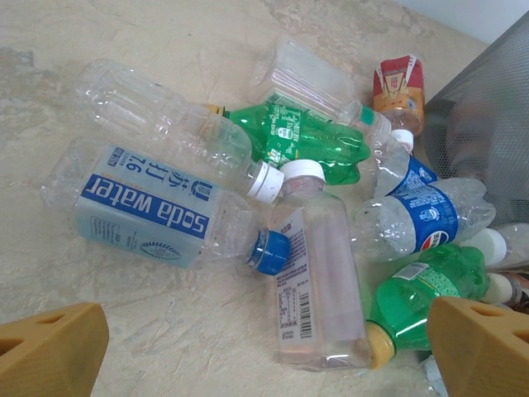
**Could you say whether the white cap at (294, 169) or the green Sprite bottle at (285, 134) is closer to the end effector tips?**
white cap

